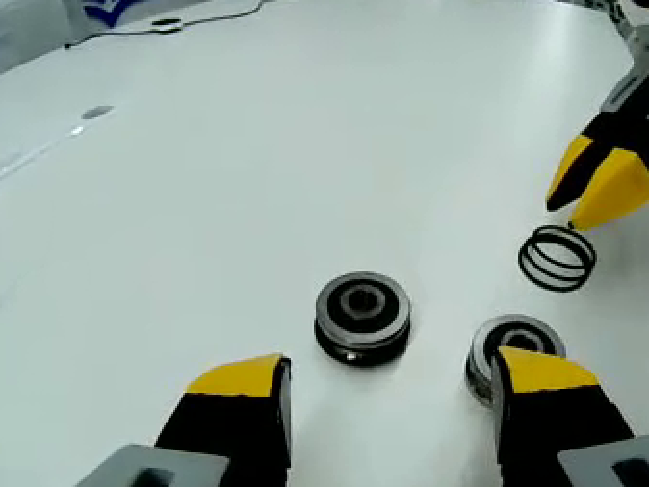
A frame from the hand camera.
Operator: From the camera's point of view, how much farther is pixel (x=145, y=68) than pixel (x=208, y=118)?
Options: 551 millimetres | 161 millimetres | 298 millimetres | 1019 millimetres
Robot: 161 millimetres
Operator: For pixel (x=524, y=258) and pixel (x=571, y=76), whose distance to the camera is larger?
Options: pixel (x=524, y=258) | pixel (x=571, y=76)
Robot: pixel (x=571, y=76)
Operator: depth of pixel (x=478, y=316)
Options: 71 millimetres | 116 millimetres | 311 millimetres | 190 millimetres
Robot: 190 millimetres
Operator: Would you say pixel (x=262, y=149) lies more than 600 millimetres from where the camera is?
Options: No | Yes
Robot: No
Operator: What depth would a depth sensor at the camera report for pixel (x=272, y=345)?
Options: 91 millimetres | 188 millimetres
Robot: 188 millimetres
